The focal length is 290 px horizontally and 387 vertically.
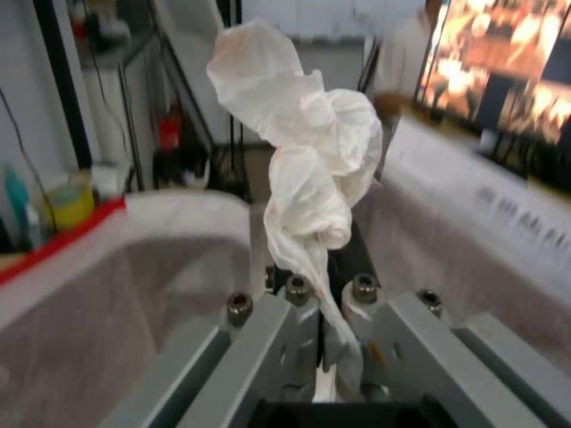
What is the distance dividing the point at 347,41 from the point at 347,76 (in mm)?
265

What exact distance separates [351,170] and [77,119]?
137.8 cm

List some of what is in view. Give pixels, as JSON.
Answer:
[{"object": "tissue", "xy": [310, 160]}]

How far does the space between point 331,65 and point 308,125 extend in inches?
105.22

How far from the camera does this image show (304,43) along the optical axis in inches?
94.45

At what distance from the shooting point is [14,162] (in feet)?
2.859

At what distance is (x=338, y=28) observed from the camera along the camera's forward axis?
7.921ft

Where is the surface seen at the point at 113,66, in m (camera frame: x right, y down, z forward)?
(-0.920, -0.589, 1.507)

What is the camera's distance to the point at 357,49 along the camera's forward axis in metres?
2.524

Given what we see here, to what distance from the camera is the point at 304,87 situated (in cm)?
12.4

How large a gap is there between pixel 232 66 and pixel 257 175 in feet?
7.838

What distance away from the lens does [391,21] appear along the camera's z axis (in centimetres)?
249.8

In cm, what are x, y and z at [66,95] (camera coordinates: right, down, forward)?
(-85.5, -34.7, 110.1)

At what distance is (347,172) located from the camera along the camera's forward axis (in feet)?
0.414

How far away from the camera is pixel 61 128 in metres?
1.107
